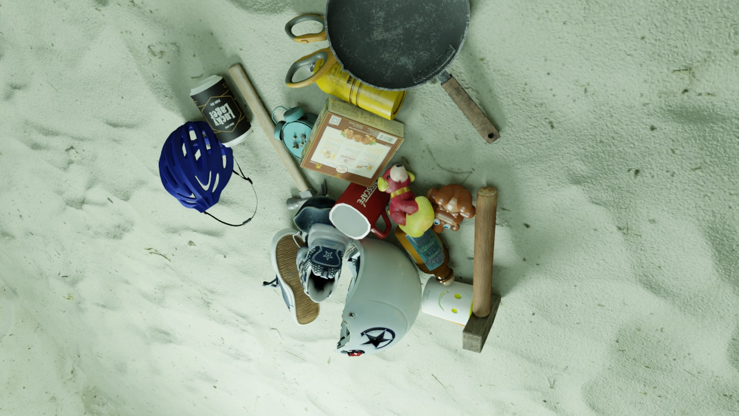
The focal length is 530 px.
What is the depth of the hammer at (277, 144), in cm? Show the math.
Edge pixels: (237, 63), (300, 207)
Actual size across the view ≈ 31.7 cm
Size in the image = √((300 − 237)² + (207 − 63)²) = 157 px
Distance = focal length × actual size ÷ size in the image = 530 × 31.7 ÷ 157 = 107.0 cm
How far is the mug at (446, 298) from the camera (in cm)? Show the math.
Edge pixels: (422, 295), (471, 307)
Actual size across the view ≈ 10.5 cm
Size in the image = √((471 − 422)² + (307 − 295)²) = 50 px
Distance = focal length × actual size ÷ size in the image = 530 × 10.5 ÷ 50 = 111.3 cm
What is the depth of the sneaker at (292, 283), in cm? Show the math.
Edge pixels: (281, 229), (303, 324)
Actual size across the view ≈ 23.7 cm
Size in the image = √((303 − 281)² + (324 − 229)²) = 98 px
Distance = focal length × actual size ÷ size in the image = 530 × 23.7 ÷ 98 = 128.2 cm
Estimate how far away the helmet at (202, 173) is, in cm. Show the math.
Edge pixels: (168, 135), (249, 221)
Actual size across the view ≈ 25.1 cm
Size in the image = √((249 − 168)² + (221 − 135)²) = 118 px
Distance = focal length × actual size ÷ size in the image = 530 × 25.1 ÷ 118 = 112.7 cm
